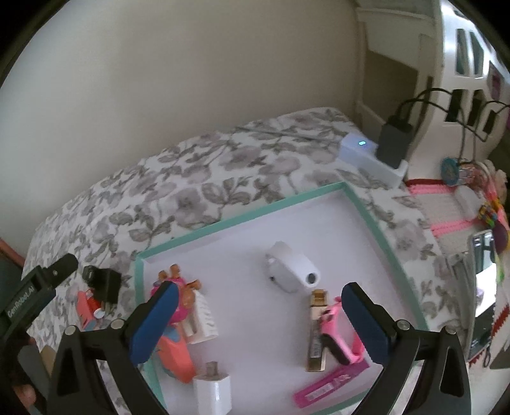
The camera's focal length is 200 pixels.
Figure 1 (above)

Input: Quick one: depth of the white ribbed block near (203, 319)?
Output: ~0.176 metres.
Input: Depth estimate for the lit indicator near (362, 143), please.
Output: ~0.264 metres.
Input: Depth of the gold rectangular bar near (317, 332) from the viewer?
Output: ~0.155 metres.
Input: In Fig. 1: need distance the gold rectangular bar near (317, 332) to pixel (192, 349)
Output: ~0.136 metres.
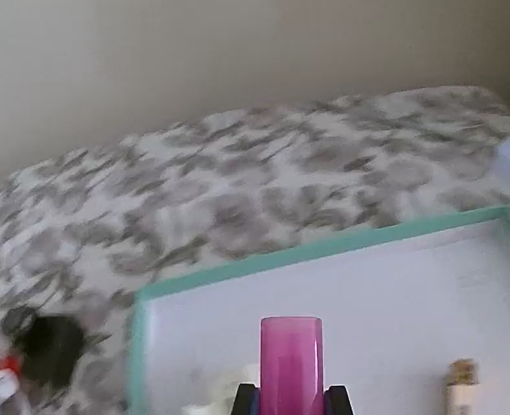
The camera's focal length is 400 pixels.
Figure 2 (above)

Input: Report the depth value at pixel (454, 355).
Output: ~0.224 metres.
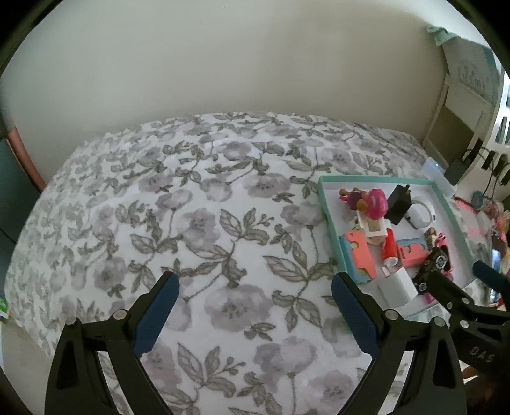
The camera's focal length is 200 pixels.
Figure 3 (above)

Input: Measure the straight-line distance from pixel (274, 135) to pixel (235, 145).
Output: ~0.097 metres.
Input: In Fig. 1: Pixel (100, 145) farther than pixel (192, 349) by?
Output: ~0.190 metres.
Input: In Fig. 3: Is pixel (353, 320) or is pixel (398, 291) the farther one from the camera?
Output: Pixel (398, 291).
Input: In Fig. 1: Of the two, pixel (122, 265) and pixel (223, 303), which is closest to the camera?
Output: Pixel (223, 303).
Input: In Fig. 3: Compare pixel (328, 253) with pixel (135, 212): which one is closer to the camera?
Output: Pixel (328, 253).
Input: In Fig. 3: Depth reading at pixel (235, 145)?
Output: ~0.387 metres.
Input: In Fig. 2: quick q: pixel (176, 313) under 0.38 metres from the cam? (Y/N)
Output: Y.
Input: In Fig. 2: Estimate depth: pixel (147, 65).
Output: ~0.504 metres.
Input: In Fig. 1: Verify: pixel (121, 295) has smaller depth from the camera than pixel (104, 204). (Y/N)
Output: Y.
